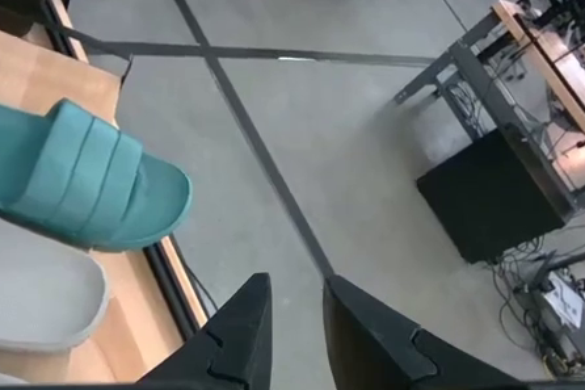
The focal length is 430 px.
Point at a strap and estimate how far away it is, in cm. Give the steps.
Location: (75, 198)
Opposite edges: (59, 229), (103, 121)
Size in pixels = √((103 − 59)² + (229 − 121)²) = 117 px
Actual size ≈ 9.3 cm
Depth = focal length × actual size / size in pixels = 430 × 9.3 / 117 = 34.2 cm
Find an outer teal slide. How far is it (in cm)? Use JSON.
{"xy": [51, 170], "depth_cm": 30.8}
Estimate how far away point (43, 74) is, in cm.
40.6
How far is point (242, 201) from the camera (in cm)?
178.7
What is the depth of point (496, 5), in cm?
232.8
